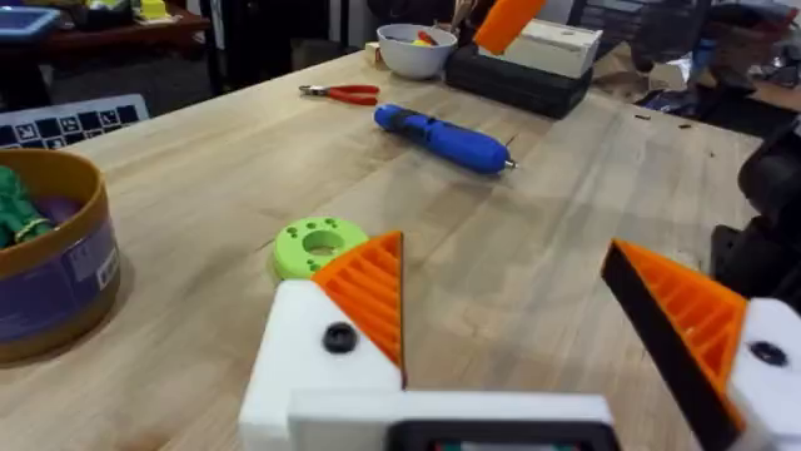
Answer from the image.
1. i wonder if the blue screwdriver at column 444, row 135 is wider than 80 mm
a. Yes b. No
b
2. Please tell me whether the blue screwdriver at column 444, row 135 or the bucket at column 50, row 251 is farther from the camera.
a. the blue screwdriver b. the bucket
a
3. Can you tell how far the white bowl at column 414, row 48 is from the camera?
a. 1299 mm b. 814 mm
b
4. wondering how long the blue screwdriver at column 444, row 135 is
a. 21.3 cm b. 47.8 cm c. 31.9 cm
a
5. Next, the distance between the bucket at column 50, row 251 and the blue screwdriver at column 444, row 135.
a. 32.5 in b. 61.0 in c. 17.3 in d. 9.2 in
c
